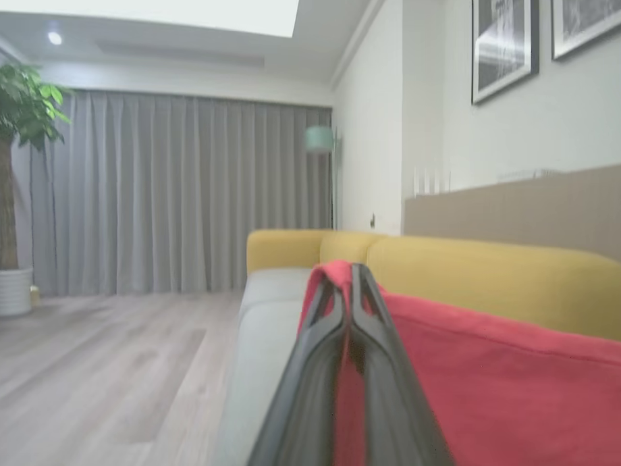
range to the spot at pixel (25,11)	2.74 meters
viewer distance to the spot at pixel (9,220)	2.81 meters
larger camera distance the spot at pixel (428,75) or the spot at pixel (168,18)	The spot at pixel (168,18)
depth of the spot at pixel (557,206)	0.90 meters
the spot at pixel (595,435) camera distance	0.11 meters
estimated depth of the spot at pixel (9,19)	2.89 meters
